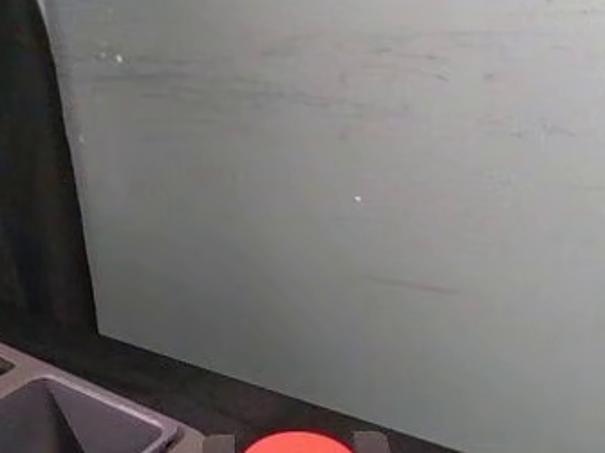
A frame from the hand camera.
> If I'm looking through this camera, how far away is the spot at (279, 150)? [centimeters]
Around 79.2 cm.
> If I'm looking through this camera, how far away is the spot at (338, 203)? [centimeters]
Around 77.8 cm.
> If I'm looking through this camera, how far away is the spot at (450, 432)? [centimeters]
Around 81.4 cm.
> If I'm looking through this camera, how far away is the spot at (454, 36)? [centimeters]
Around 65.8 cm.
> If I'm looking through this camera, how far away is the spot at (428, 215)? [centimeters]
Around 73.3 cm.
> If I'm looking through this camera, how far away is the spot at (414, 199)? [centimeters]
Around 73.4 cm.
